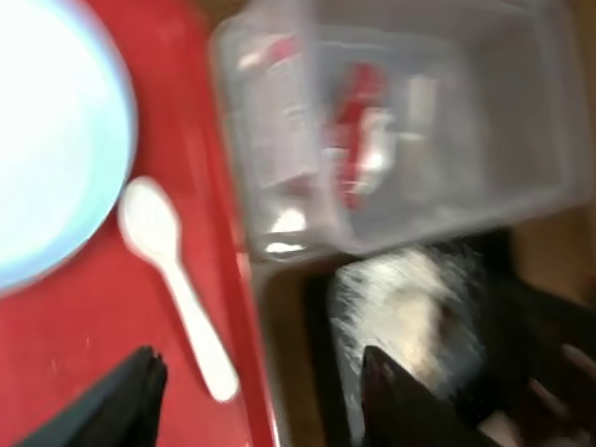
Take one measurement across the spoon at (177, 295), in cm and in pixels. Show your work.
True span ≈ 15.8 cm
Edge pixels: (132, 181), (220, 402)
Span in pixels = √((220 − 132)² + (402 − 181)²) = 238 px
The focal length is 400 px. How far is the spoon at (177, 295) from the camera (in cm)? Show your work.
Depth = focal length × true span / span in pixels = 400 × 15.8 / 238 = 26.6 cm
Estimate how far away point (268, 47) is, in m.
0.236
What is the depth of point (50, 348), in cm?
22.8
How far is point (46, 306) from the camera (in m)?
0.228
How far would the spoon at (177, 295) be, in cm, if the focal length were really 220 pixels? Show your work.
Depth = focal length × true span / span in pixels = 220 × 15.8 / 238 = 14.6 cm
